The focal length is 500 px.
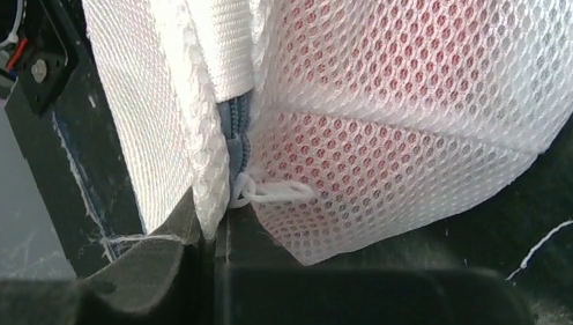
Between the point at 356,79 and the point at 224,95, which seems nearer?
the point at 224,95

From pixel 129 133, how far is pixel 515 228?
160mm

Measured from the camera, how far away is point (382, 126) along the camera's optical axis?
0.459 ft

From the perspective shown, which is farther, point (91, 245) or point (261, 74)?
point (91, 245)

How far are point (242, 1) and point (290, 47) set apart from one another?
0.021 m

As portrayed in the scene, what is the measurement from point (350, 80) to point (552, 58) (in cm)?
7.6

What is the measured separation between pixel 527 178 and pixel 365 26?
109 mm

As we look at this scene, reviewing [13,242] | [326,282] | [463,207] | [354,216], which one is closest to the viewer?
[326,282]

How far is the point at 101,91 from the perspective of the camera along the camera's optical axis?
36.4 centimetres

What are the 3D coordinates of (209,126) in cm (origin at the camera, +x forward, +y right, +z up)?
(9.9, -1.5, 0.7)

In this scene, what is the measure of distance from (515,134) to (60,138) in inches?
13.25

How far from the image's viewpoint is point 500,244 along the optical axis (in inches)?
8.06

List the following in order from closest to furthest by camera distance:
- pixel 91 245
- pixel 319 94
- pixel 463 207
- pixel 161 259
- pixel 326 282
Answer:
pixel 326 282 < pixel 161 259 < pixel 319 94 < pixel 463 207 < pixel 91 245

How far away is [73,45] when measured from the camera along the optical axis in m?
0.381

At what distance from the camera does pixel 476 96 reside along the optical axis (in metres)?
0.152

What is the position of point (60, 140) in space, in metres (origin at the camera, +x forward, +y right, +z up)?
(0.389, -0.182, 0.018)

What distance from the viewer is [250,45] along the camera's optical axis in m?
0.103

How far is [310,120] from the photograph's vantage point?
0.130 meters

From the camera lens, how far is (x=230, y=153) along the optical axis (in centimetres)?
10.5

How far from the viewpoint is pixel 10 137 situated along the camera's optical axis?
1.437 feet

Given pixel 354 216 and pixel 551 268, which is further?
pixel 551 268

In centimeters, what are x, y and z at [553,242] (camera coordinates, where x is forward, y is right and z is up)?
(19.4, 9.8, -2.9)
